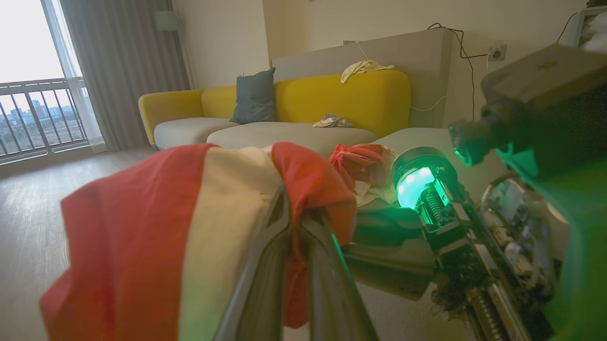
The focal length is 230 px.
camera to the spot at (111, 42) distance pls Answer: Somewhere near 8.6 feet.
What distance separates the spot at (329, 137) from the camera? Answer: I'd say 3.7 feet.
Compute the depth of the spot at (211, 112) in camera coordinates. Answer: 8.3 feet or so.
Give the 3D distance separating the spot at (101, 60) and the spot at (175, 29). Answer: They're about 3.1 feet apart.
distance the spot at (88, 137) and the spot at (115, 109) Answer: I'd say 1.5 feet.
